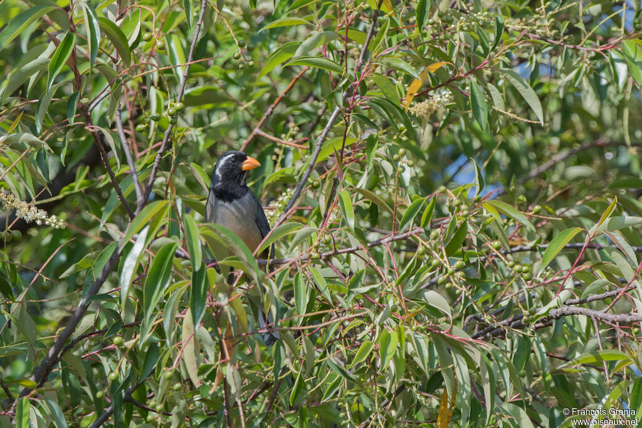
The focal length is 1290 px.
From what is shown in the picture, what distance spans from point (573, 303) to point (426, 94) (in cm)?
321

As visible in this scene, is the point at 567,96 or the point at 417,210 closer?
the point at 417,210

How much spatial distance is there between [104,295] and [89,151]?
584cm

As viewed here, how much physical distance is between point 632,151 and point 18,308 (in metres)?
5.35

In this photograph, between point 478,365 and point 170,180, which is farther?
point 478,365

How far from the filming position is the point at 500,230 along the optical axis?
6160mm

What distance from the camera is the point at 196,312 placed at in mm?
3771

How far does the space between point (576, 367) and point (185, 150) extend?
5.49 metres

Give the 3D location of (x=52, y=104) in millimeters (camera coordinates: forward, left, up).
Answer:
(9297, 1932, 789)

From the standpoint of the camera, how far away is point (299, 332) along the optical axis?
675cm

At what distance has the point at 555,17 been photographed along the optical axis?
954 cm

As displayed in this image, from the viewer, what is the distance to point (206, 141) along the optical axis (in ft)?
30.1

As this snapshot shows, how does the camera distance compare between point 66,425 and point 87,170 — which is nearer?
point 66,425

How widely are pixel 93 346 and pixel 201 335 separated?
3.26m

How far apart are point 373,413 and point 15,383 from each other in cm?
175

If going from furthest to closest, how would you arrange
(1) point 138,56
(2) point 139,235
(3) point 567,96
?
(3) point 567,96 → (1) point 138,56 → (2) point 139,235

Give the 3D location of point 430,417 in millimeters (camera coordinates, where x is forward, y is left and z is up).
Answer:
(7004, -593, -1104)

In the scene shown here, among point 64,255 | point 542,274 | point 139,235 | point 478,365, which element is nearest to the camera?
point 139,235

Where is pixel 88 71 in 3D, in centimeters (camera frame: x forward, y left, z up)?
(592, 107, 65)

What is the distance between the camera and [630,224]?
5285 millimetres

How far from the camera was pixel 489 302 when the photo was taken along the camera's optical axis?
836 cm

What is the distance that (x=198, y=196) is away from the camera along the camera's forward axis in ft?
26.1

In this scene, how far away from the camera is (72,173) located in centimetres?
1155
